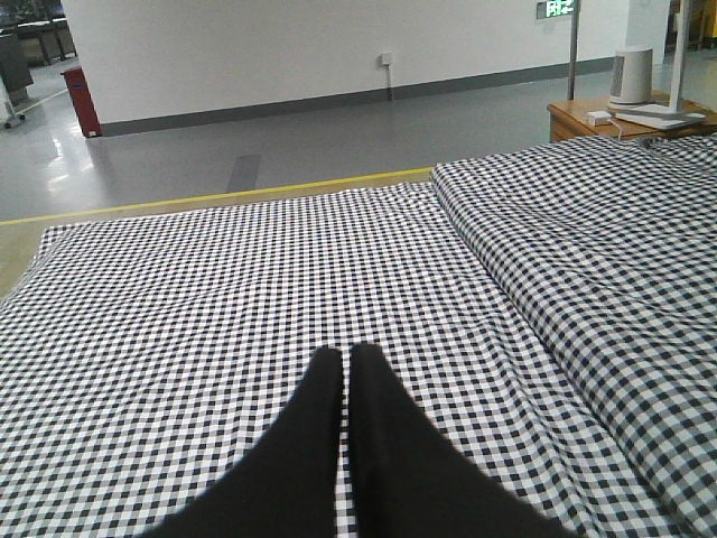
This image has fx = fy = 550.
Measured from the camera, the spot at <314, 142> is 371 cm away.
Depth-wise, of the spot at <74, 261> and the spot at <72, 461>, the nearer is the spot at <72, 461>.
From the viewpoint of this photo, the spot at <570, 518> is 56 cm away.
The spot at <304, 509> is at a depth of 6 cm.
